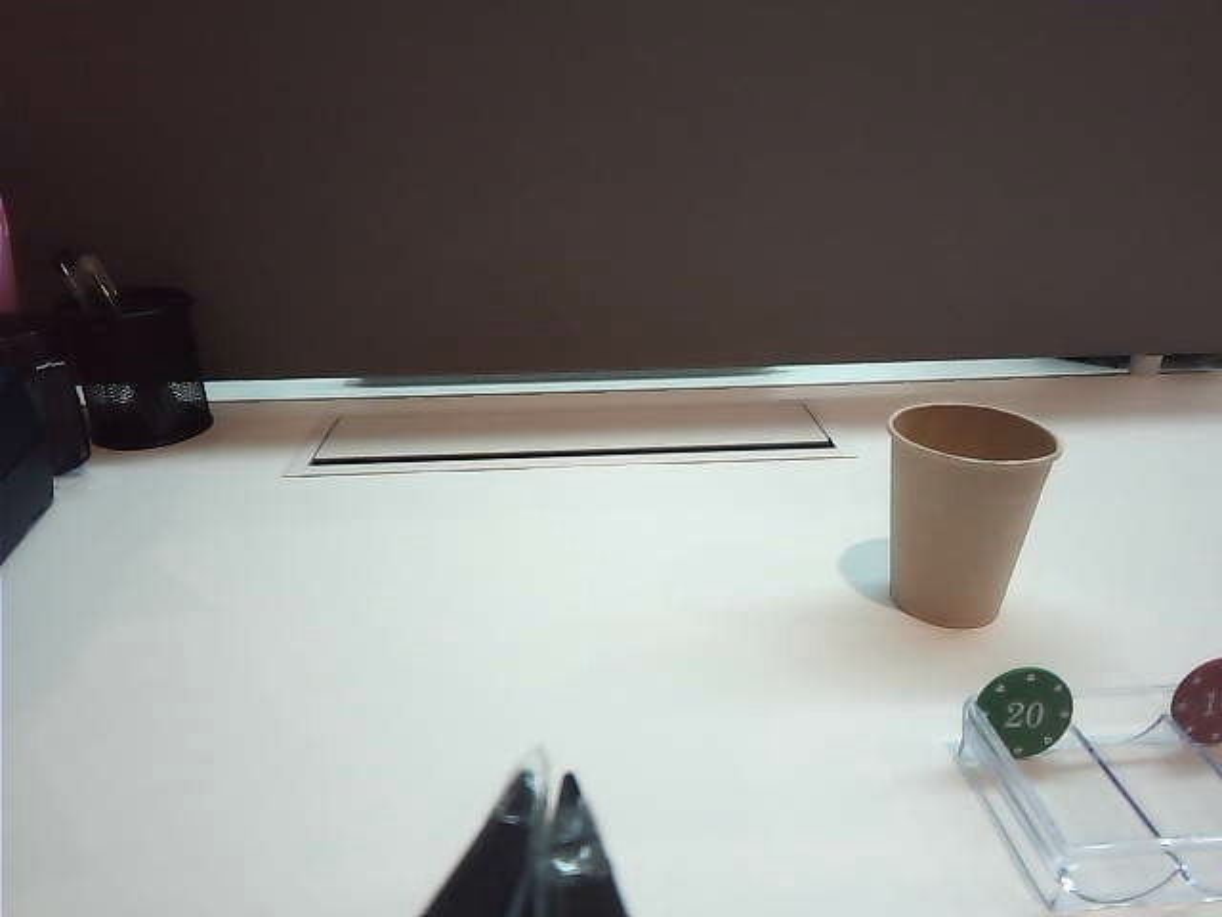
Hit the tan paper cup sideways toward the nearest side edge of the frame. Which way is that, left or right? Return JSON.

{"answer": "right"}

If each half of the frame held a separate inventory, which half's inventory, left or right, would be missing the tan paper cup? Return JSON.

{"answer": "left"}

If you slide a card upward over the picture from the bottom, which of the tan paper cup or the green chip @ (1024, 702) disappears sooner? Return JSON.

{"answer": "the green chip"}

